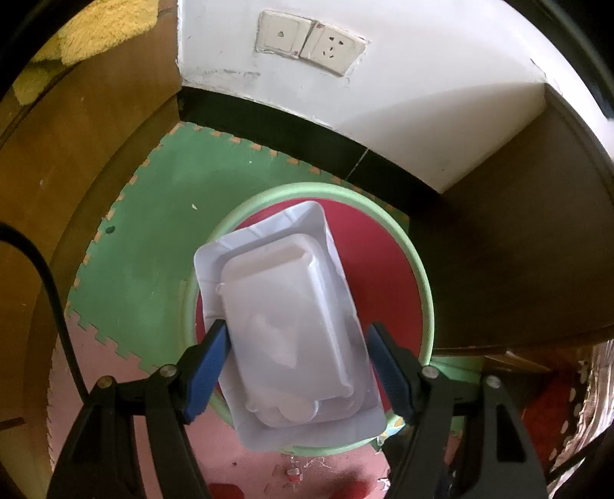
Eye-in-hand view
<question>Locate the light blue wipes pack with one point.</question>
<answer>not in view</answer>
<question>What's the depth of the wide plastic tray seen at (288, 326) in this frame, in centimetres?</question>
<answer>about 9.9 cm</answer>
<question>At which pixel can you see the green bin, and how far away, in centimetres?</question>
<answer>(424, 283), 22.6 cm</answer>
